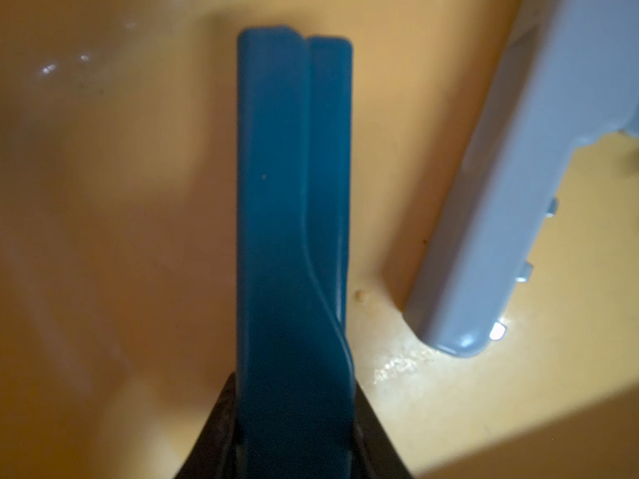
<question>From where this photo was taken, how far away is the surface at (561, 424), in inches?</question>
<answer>about 4.2 inches</answer>
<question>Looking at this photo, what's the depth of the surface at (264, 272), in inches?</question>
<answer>about 2.5 inches</answer>
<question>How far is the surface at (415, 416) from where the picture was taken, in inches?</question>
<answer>about 4.0 inches</answer>
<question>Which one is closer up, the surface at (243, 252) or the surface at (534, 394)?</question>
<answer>the surface at (243, 252)</answer>
